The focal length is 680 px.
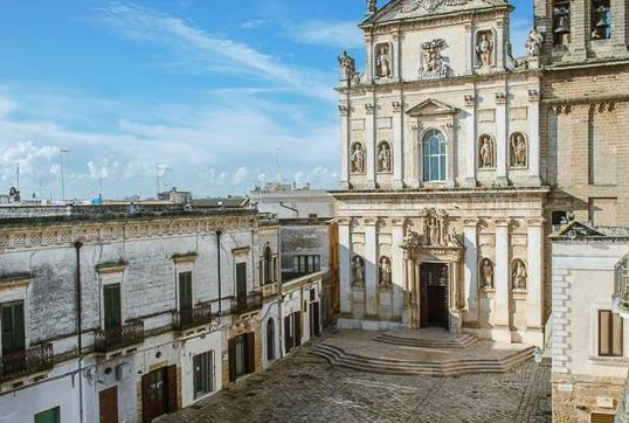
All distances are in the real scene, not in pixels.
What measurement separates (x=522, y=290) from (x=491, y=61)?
11013 millimetres

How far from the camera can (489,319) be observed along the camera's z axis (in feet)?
107

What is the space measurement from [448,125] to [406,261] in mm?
7087

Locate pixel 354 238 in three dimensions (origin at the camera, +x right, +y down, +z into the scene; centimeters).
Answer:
(214, 146, 3600)

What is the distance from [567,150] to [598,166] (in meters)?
1.53

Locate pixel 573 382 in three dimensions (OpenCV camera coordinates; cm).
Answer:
(723, 478, 1875)

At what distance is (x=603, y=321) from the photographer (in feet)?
59.8

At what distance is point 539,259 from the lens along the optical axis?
102 ft

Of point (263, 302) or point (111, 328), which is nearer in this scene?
point (111, 328)

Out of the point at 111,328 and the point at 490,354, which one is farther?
the point at 490,354

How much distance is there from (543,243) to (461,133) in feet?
21.8

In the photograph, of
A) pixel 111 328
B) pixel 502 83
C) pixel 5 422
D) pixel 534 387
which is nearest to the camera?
pixel 5 422

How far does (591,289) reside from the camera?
18.2 meters

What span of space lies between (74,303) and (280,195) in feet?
93.8

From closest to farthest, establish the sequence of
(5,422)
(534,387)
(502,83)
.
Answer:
(5,422) → (534,387) → (502,83)

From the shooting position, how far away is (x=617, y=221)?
30.0 meters

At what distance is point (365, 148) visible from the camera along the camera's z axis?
35.8 m

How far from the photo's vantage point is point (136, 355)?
22833 millimetres

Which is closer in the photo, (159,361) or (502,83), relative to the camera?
(159,361)

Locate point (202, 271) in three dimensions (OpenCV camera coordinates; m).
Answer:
(-4.26, 2.31, 26.21)

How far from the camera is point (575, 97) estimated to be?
101 feet

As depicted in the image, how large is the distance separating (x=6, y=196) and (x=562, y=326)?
24.4 metres

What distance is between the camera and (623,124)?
29813 mm
